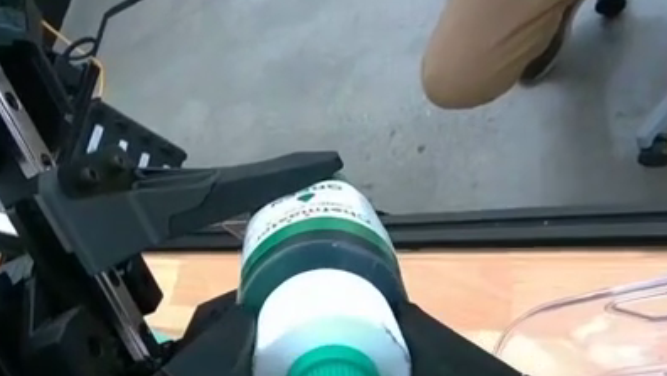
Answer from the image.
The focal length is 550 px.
- Pixel <245, 358> is how far from the camera?
- 0.08 metres
- What is the true 3D distance from the white shoulder at <273, 344> to the bottle at <325, 295>?
- 0.01 metres
- What's the depth to the bottle at <325, 295>?
- 0.09 metres
